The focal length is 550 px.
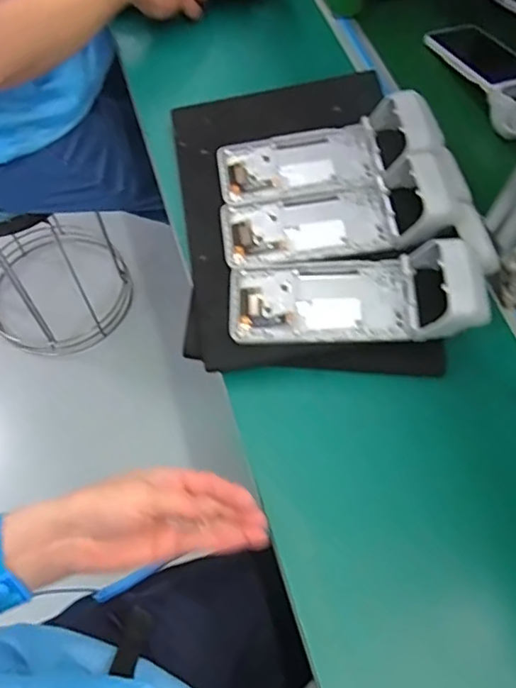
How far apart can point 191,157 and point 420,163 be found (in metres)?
0.25

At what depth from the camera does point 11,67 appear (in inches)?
22.76

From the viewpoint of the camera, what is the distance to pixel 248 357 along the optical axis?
0.50 m

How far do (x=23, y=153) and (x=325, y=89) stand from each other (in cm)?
45.5

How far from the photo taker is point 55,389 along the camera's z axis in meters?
1.58

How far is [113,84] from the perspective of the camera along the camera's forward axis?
2.758ft

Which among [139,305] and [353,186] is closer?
[353,186]

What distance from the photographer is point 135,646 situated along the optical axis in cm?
50.7

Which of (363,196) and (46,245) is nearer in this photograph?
(363,196)

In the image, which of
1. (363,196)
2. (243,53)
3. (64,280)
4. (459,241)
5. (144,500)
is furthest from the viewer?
(64,280)

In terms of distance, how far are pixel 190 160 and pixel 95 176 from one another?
31.4 cm

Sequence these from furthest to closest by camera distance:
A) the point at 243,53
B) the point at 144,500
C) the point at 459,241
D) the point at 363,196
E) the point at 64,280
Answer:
the point at 64,280 → the point at 243,53 → the point at 363,196 → the point at 459,241 → the point at 144,500

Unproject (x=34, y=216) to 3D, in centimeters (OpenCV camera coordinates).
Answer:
(-38.6, -21.9, 94.3)

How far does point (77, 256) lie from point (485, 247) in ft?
3.54

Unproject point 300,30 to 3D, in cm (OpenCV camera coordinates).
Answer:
(5.6, -42.0, 73.3)

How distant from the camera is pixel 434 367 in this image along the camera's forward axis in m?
0.52

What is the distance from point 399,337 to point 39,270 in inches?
45.01

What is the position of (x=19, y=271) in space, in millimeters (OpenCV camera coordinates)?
(-611, -186, 1400)

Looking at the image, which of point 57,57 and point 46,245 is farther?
point 46,245

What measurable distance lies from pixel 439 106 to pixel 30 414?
133.7 centimetres

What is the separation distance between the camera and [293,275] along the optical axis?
526 mm

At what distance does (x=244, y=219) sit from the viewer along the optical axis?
557 millimetres

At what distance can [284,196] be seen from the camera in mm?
561
